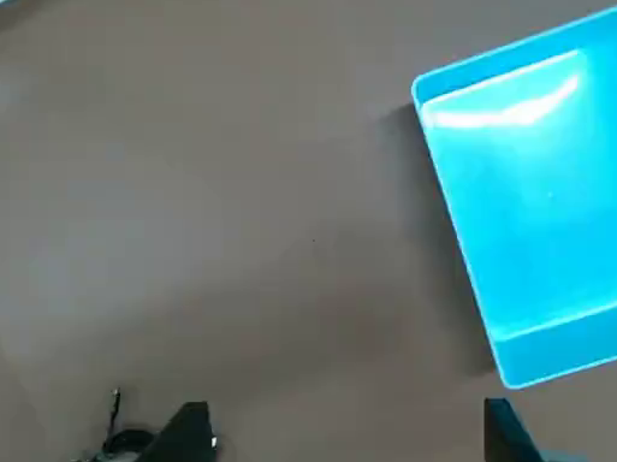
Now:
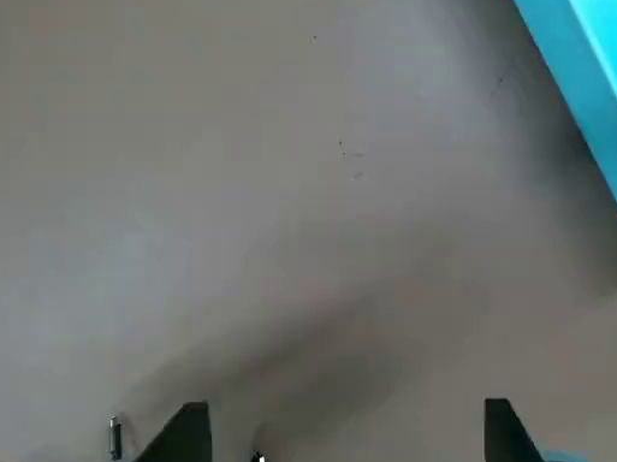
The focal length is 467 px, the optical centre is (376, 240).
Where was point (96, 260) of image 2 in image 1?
[133, 279]
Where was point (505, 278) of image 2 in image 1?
[402, 351]
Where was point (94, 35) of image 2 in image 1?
[168, 139]
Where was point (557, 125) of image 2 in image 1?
[452, 261]
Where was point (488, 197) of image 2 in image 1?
[400, 297]
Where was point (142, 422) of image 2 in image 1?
[136, 395]
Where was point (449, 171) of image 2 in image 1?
[378, 275]
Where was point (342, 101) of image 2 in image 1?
[318, 216]
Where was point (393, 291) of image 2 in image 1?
[326, 344]
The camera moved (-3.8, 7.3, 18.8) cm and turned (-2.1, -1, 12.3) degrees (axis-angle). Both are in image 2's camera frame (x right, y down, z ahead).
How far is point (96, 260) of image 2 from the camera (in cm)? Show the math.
In image 1: (133, 279)
Lens distortion: small
Corrected for the turn = (133, 279) rotated by (2.1, 1, -12.3) degrees = (156, 311)
Parallax in x = 156 - 96 = 60 px
Pixels from centre = 156 - 376 = -220 px
Depth = (focal length · move right - pixels from centre · move ahead) / parallax = (467 · (-3.8) - (-220) · 18.8) / 60 = (-1774.6 - (-4136)) / 60 = 2361.4 / 60 = 39.4 cm
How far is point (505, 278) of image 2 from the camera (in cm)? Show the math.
In image 1: (402, 351)
Lens distortion: small
Corrected for the turn = (402, 351) rotated by (2.1, 1, -12.3) degrees = (431, 324)
Parallax in x = 431 - 505 = -74 px
Pixels from centre = 431 - 376 = 55 px
Depth = (focal length · move right - pixels from centre · move ahead) / parallax = (467 · (-3.8) - 55 · 18.8) / (-74) = (-1774.6 - 1034) / (-74) = -2808.6 / (-74) = 38.0 cm
